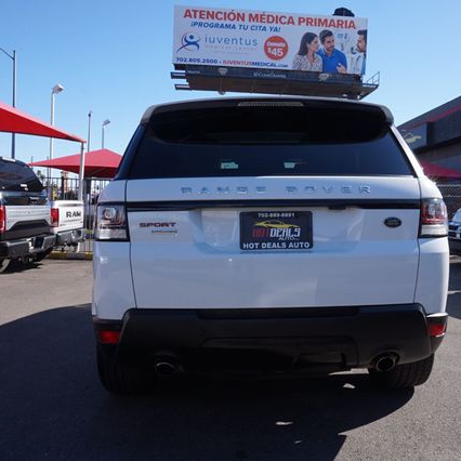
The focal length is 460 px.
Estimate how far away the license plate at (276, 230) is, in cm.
198.0
